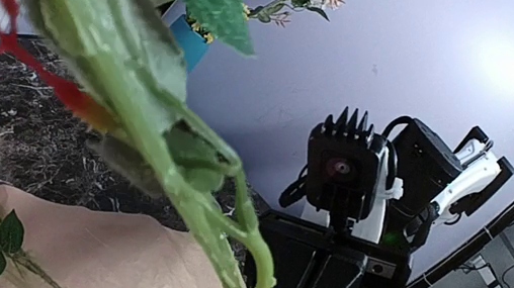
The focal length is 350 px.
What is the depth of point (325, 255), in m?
0.174
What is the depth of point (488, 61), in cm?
64.8
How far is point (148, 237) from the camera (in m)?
0.442
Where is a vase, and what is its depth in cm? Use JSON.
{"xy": [192, 42], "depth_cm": 54.3}
